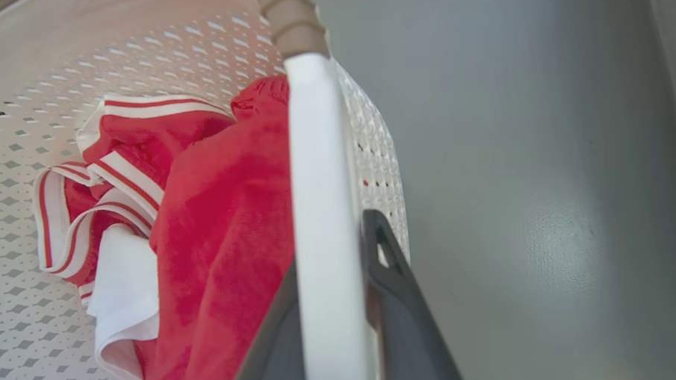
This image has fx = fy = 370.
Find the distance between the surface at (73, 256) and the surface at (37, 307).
42 mm.

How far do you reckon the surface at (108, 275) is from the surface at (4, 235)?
93 mm.

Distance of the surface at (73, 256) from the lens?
242 mm.

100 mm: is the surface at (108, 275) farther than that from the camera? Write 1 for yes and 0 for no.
1

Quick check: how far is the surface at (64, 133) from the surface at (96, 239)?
74 mm.

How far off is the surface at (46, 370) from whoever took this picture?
225 mm.

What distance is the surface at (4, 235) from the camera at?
236 mm.

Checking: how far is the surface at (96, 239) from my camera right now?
243 mm.

